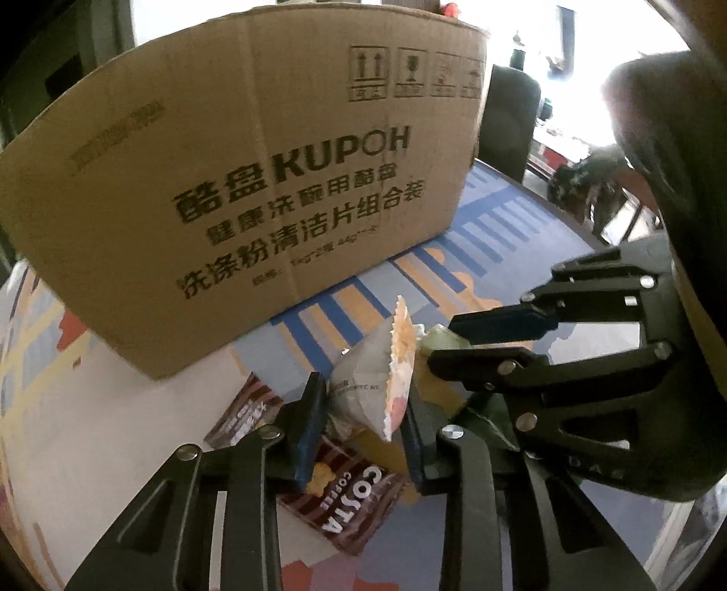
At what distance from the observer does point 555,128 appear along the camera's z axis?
1.433m

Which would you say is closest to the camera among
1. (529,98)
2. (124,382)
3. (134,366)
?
(134,366)

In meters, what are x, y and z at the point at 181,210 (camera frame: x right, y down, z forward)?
(-0.061, -0.034, 0.078)

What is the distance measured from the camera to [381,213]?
0.464 feet

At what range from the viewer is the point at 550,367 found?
0.077 metres

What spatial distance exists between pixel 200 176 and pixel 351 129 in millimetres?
59

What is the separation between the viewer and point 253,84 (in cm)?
6.0

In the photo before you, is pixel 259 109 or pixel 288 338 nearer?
pixel 259 109

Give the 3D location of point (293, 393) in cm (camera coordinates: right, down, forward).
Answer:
(-3.4, 4.3, 13.6)

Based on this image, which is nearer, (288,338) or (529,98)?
(288,338)

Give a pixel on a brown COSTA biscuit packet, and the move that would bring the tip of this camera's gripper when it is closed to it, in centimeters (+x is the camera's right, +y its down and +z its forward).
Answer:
[346,496], offset (-0.6, 4.5, -3.0)

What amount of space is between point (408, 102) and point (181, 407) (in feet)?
0.623

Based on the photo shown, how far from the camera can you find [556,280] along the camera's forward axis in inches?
4.52

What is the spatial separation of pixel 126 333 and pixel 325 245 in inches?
4.21

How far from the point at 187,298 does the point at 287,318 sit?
6.4 cm

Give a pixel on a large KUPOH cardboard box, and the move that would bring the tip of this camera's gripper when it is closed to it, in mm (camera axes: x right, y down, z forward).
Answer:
(255, 191), offset (-38, -78, -39)

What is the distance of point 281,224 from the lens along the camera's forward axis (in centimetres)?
11.0

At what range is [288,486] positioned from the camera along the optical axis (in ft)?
0.213

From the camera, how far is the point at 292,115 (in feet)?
0.250

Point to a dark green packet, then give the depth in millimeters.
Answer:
(477, 414), 114 millimeters
